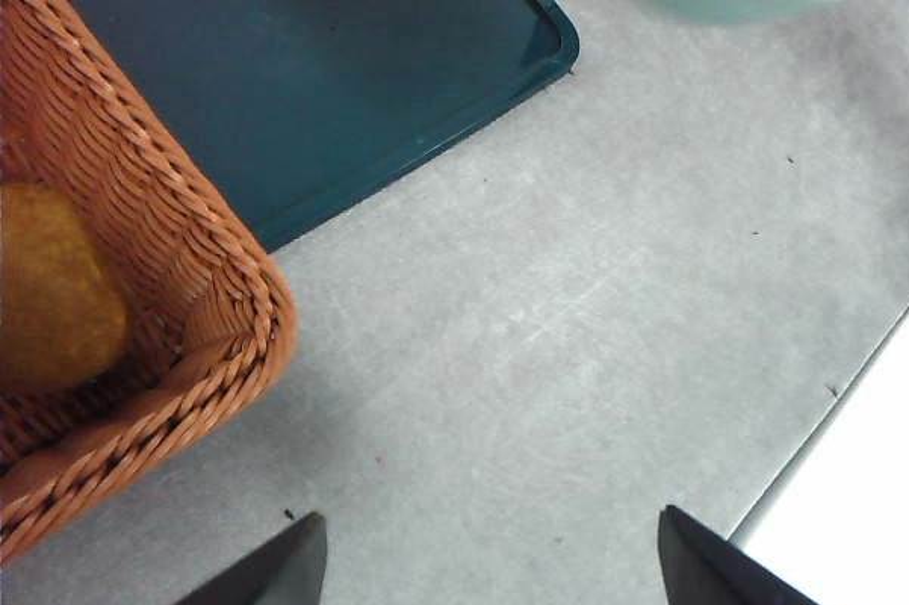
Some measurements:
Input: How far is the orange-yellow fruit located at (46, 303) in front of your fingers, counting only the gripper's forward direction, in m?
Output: Approx. 0.108m
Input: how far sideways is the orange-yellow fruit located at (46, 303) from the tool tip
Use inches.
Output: Left 5.7in
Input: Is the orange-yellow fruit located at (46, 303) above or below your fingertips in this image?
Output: Above
